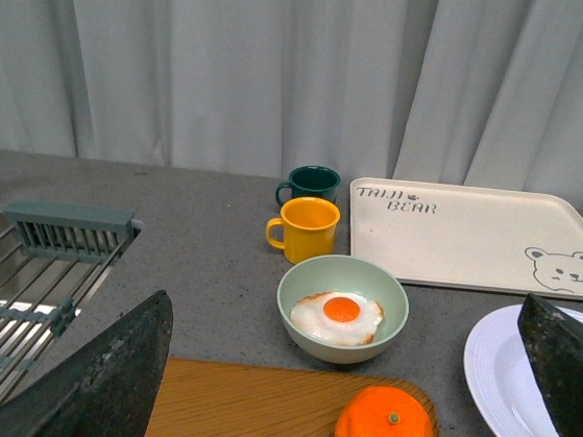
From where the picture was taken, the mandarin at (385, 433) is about 288 mm away.
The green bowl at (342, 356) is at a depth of 375 mm.
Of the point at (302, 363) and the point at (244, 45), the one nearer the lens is the point at (302, 363).
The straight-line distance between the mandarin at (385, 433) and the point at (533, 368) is 230 mm.
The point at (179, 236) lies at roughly 604 mm from the camera.
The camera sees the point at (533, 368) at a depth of 91 mm.
